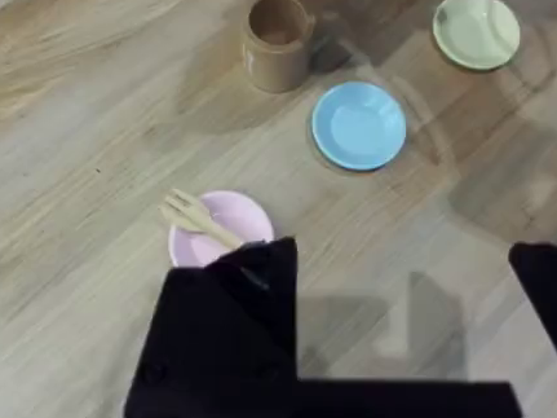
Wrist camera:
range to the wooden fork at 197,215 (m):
0.357
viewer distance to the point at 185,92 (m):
0.405
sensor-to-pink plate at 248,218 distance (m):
0.369
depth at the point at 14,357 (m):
0.343
